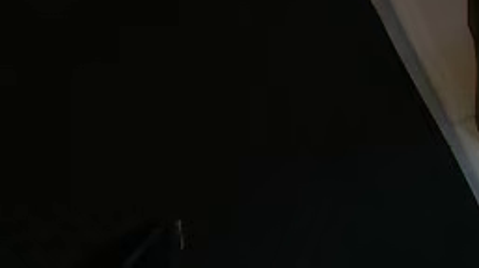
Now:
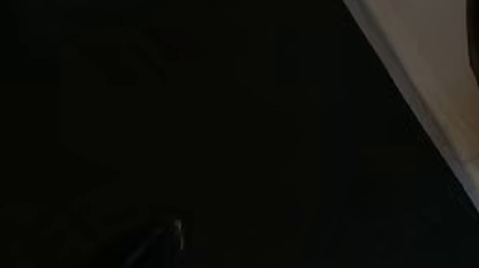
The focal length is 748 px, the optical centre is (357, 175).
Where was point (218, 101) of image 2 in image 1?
[207, 42]
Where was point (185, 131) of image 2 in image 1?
[170, 71]
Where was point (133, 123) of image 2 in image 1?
[117, 60]
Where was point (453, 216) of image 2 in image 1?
[439, 178]
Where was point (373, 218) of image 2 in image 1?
[358, 174]
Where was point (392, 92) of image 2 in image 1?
[386, 45]
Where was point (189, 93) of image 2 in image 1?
[177, 33]
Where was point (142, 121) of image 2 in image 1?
[126, 58]
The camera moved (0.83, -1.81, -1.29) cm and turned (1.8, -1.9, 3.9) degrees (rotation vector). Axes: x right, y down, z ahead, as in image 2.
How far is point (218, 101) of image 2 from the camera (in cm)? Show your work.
In image 1: (207, 42)
Lens distortion: small
With the camera's turn undone = (207, 42) rotated by (-1.8, 1.9, -3.9) degrees = (226, 76)
Parallax in y = 76 - 101 = -25 px
Pixels from centre = 76 - 175 = -99 px
Depth = (focal length * move down - pixels from centre * move ahead) / parallax = (748 * (-1.81) - (-99) * (-1.29)) / (-25) = (-1353.88 - 127.71) / (-25) = -1481.59 / (-25) = 59.3 cm
